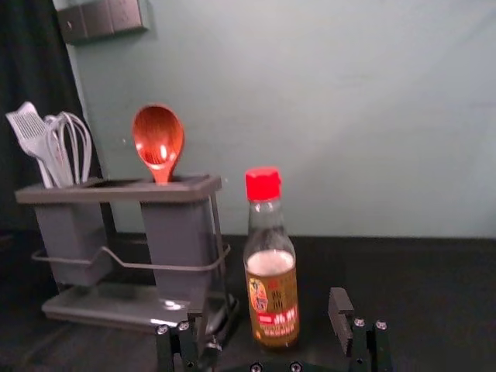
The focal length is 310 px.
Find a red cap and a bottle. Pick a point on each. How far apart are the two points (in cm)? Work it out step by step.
Red cap: pixel (264, 178), depth ≈ 25.2 cm
Bottle: pixel (269, 257), depth ≈ 26.7 cm
Offset in the image plane ≈ 6.9 cm
Depth offset = 26.7 - 25.2 = 1.5 cm
Distance = sqrt(offset in the image plane^2 + depth offset^2) = sqrt(6.9^2 + 1.5^2) = 7.1 cm
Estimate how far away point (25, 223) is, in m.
0.852
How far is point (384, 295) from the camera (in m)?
0.369
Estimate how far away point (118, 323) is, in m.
0.345
